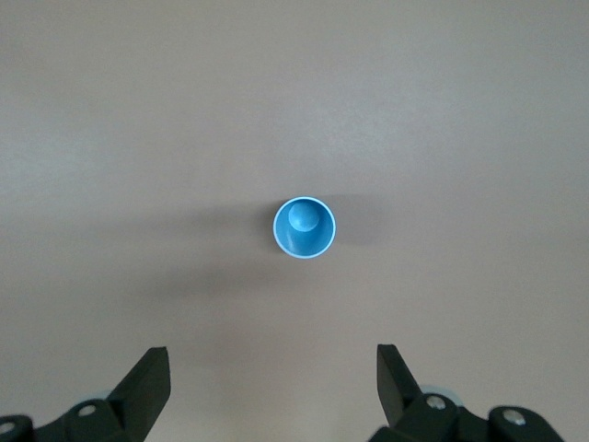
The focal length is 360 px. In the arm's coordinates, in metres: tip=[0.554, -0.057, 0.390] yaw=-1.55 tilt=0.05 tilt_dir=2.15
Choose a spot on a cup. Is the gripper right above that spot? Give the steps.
Cup: pixel (304, 221)
Going straight down, the gripper lands at: (297, 225)
Gap right in the picture ≈ 0.010 m
Gap up in the picture ≈ 0.006 m
Picture right, in the arm's axes = (cos(yaw), sin(yaw)) = (cos(-1.55), sin(-1.55)) = (0.021, -1.000)
Picture up, in the arm's axes = (-sin(yaw), cos(yaw)) = (1.000, 0.021)
Move = gap right × picture right + gap up × picture up = 0.010 × (0.021, -1.000) + 0.006 × (1.000, 0.021) = (0.006, -0.010) m
New position = tip + move = (0.554, -0.057) + (0.006, -0.010) = (0.560, -0.067) m
Distance to move = √(0.006² + (-0.010)²) = 0.012 m
Lined up (within 0.02 m)? 0.012 < 0.02, so yes
